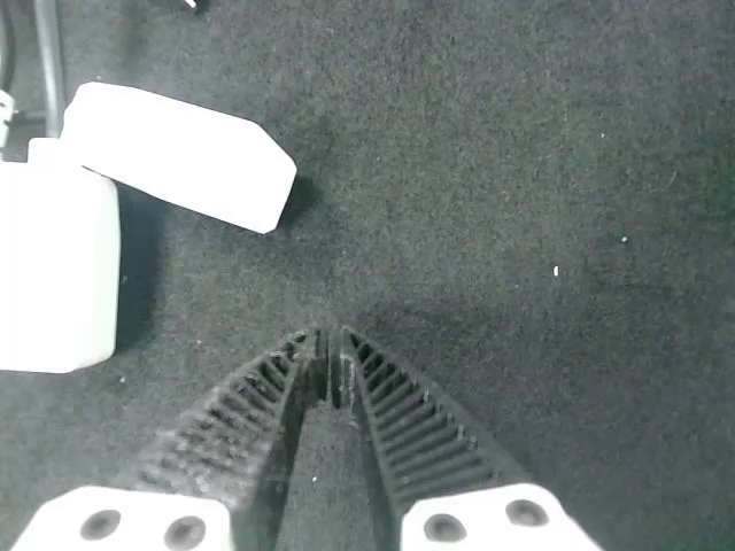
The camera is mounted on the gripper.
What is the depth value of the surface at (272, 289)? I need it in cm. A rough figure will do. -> 16cm
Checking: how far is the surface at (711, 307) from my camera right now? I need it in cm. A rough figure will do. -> 15cm
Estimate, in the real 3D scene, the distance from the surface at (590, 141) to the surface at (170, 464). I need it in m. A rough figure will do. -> 0.14m
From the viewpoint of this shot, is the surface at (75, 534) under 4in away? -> yes
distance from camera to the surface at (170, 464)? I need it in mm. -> 86mm
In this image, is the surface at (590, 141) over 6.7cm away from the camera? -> yes
